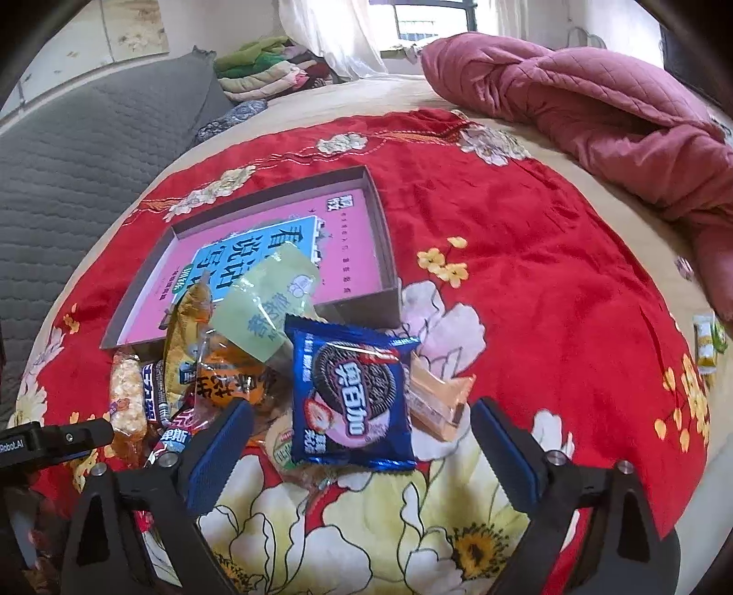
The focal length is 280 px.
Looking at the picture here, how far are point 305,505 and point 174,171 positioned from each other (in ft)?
3.131

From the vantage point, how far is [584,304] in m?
0.174

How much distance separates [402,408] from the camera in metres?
0.127

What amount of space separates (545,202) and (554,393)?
0.259 m

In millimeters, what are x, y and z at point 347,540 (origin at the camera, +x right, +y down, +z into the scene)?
(-8, 111, 110)

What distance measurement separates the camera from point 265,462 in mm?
149

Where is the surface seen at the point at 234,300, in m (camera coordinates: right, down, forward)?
(-0.073, -0.011, 0.147)

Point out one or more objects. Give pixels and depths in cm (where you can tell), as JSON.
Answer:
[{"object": "tan bar", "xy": [435, 403], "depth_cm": 14.0}, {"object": "pink quilt", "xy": [596, 105]}, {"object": "red flowered blanket", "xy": [527, 256], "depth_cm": 22.4}, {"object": "bed", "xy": [556, 159], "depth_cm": 37.1}, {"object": "shallow box", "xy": [390, 270], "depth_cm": 19.3}, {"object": "blue cookie packet", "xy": [353, 398], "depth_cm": 12.6}]

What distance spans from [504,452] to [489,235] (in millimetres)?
218

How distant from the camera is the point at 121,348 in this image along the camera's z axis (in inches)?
7.08

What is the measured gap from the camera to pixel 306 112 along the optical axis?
2.475 ft

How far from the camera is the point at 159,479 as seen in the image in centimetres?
5.1

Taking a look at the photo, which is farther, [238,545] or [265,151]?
[265,151]

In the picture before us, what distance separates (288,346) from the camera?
146mm

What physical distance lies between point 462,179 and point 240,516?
403 millimetres

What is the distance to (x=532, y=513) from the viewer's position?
0.170 feet

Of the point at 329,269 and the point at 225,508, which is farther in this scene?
the point at 329,269

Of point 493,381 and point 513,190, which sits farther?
point 513,190
